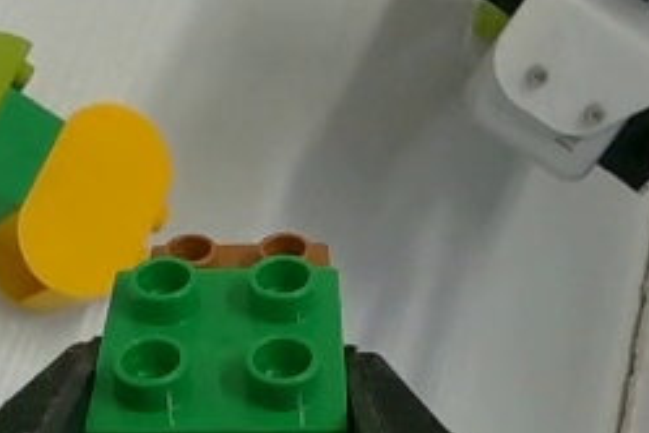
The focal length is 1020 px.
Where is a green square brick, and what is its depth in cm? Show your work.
Pixel: (220, 416)
Endpoints: (95, 396), (345, 396)
Span in the image = 345 - 95 = 250 px
Actual span: about 3.1 cm
Distance = focal length * actual span / span in the image = 1020 * 3.1 / 250 = 12.6 cm
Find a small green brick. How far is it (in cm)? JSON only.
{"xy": [6, 165], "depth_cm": 29.1}
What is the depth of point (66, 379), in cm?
13.0
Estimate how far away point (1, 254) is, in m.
0.303
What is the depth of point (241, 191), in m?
0.367
